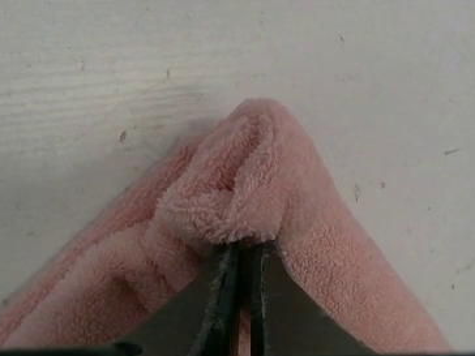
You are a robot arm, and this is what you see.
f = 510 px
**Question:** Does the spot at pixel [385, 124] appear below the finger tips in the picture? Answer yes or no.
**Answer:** No.

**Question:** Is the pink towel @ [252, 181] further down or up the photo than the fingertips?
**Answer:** In the photo, the pink towel @ [252, 181] appears further up.

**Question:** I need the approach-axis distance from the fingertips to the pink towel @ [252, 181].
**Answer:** 0.4 in along the approach axis.

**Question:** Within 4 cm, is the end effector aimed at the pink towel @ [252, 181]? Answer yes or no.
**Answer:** yes

